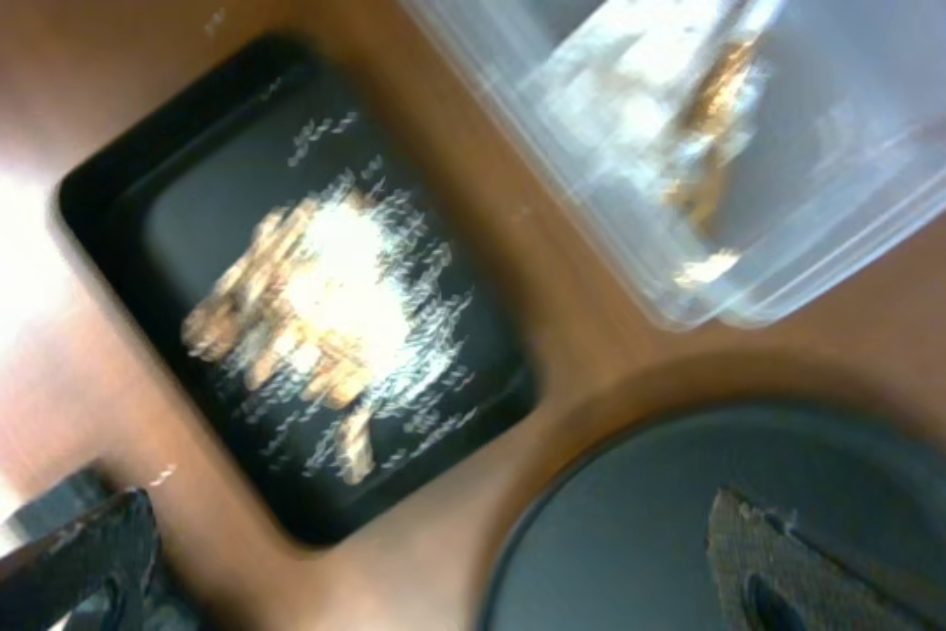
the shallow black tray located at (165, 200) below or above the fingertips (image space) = above
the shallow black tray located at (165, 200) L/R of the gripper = left
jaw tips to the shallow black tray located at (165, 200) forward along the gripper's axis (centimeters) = 29.3
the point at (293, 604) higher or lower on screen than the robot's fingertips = lower
